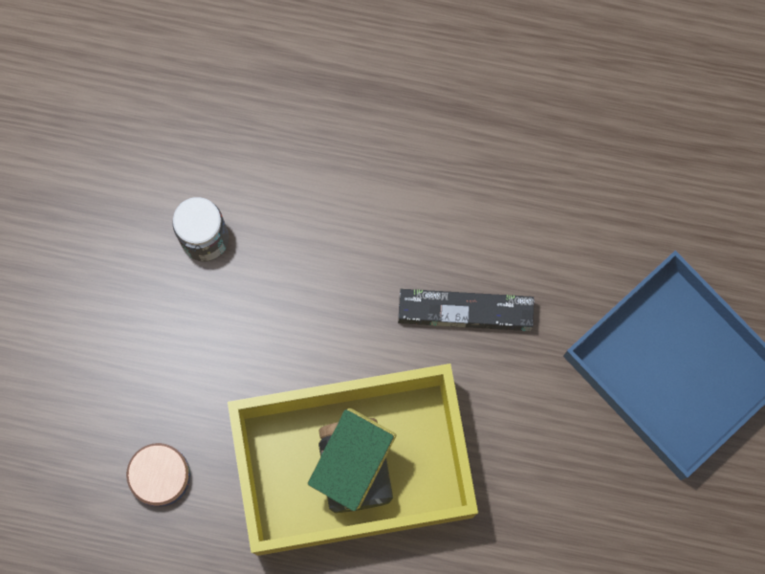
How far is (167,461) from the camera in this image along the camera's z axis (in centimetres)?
232.7

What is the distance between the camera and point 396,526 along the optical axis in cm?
222.8

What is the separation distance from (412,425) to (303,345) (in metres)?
0.189

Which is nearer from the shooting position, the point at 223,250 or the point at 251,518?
the point at 251,518

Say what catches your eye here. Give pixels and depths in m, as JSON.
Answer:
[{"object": "can", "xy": [158, 474], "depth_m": 2.324}, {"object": "bin", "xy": [675, 365], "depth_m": 2.389}]

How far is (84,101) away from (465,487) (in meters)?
0.786

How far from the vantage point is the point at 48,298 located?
2.404 metres

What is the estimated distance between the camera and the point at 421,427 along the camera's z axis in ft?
7.777

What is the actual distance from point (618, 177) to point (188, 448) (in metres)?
0.719

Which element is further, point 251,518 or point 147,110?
point 147,110

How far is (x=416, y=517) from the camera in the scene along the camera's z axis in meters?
2.231

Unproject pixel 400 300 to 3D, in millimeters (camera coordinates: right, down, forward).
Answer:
(25, 19, 2366)

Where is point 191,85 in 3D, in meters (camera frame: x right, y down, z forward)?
(-0.275, -0.291, 2.465)

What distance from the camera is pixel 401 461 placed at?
7.747 ft

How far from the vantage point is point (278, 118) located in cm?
245.6

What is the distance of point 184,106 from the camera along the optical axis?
96.79 inches

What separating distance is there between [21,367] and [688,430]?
933 mm

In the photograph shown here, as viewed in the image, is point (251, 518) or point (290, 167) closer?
point (251, 518)
